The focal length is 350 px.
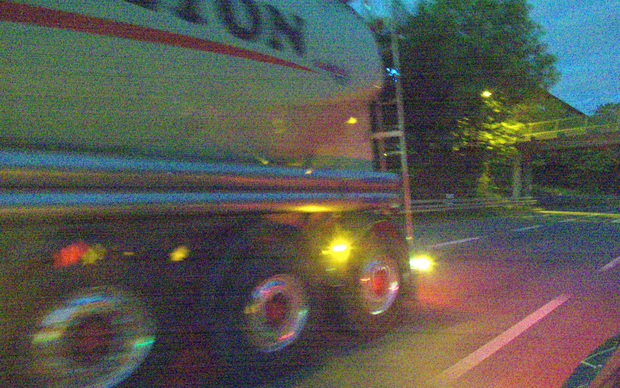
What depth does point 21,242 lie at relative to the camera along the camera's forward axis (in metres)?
2.17

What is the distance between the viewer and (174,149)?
2.42 metres

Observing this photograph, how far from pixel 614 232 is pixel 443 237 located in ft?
22.6

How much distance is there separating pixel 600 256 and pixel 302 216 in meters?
7.97

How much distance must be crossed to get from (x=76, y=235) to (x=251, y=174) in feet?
4.10

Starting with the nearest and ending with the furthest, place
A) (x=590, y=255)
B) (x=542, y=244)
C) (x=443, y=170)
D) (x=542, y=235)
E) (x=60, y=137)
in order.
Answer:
(x=60, y=137), (x=590, y=255), (x=542, y=244), (x=542, y=235), (x=443, y=170)

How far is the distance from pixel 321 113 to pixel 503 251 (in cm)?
741

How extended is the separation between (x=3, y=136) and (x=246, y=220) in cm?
183

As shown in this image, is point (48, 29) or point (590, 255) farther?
point (590, 255)

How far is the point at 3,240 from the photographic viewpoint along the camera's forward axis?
2.16m

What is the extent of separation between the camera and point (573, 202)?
34354mm

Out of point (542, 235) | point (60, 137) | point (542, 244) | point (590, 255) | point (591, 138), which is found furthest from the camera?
point (591, 138)

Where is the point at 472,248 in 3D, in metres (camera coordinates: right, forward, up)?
(4.20, 9.20, -1.34)

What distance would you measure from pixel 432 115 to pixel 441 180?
15.9ft

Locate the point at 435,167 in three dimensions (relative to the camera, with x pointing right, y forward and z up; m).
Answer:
(8.83, 24.92, 1.85)

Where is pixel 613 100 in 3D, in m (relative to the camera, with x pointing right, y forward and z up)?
(43.21, 50.55, 12.90)

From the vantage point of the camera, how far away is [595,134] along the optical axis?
83.7 ft

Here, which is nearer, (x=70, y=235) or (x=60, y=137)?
(x=60, y=137)

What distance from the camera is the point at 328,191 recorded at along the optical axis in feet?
10.8

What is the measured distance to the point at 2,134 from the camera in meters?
1.82

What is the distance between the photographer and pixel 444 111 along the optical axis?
59.0 ft

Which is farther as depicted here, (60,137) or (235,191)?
(235,191)

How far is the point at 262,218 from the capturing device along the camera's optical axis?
3.38m
